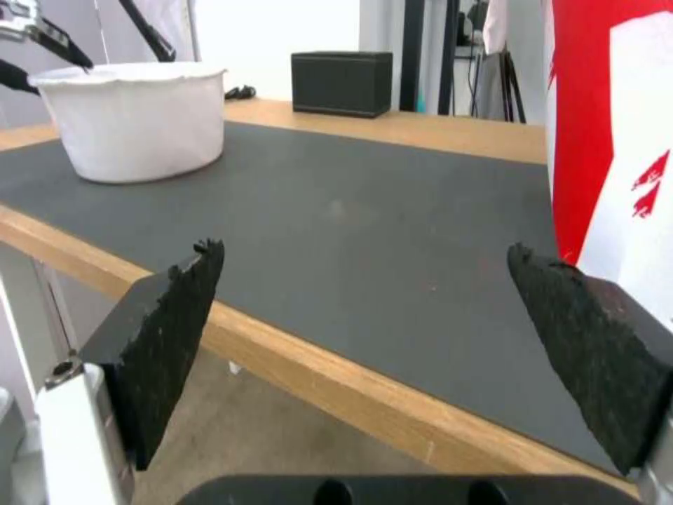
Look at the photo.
(1) Compute the depth of the spot at (x=390, y=315) in camera coordinates. I need it in cm. Digits only.
Solution: 25.6
(2) Estimate how far from the lens the spot at (x=366, y=245) is. I need it in cm. Digits only.
Solution: 33.2
(3) Can you tell how far the spot at (x=177, y=29) is from the camera (cm)? Digits only.
Solution: 99.3
(4) Camera-to-spot at (x=309, y=87) range (cm)? Digits only.
Solution: 76.7
